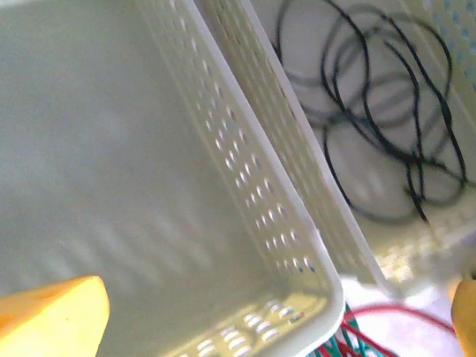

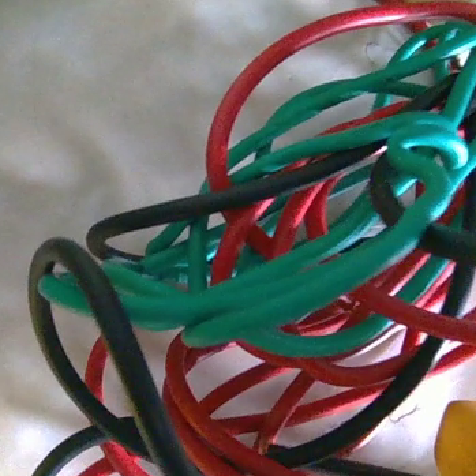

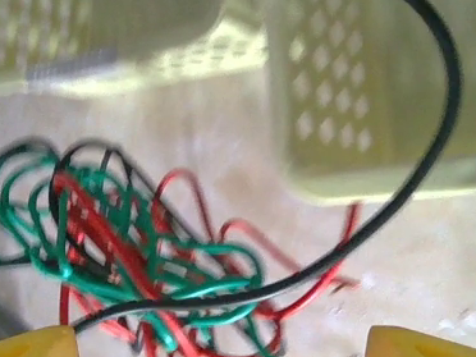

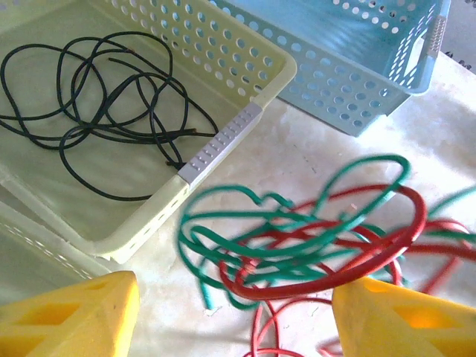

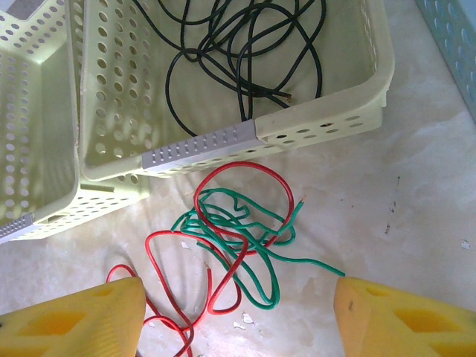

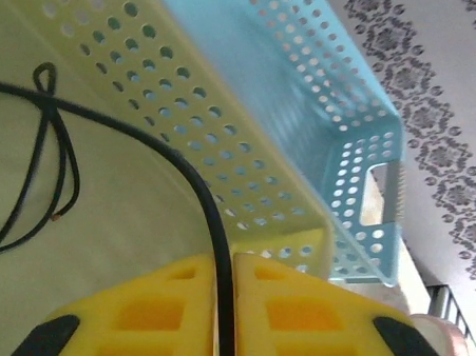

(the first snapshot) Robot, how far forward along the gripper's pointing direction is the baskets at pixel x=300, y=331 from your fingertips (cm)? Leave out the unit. 3.8
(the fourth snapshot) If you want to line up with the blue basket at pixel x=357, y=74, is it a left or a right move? right
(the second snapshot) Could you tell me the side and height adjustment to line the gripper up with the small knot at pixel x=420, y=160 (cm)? right by 3.6; up by 4.7
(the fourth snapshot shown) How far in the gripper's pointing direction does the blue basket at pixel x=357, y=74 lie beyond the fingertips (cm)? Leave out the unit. 20.1
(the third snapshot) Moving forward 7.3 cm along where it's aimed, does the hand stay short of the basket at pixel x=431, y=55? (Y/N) Y
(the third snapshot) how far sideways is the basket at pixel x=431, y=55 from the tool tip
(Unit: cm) right by 9.4
